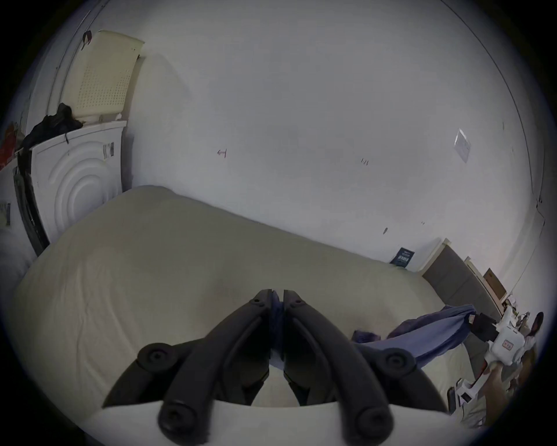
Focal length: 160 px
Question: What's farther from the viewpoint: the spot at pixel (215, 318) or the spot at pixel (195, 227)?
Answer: the spot at pixel (195, 227)

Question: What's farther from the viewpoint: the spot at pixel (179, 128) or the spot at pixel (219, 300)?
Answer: the spot at pixel (179, 128)

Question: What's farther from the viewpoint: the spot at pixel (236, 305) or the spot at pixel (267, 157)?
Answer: the spot at pixel (267, 157)

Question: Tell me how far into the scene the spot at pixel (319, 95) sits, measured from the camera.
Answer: roughly 543 millimetres

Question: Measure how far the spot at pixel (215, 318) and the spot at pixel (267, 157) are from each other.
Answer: roughly 641 millimetres

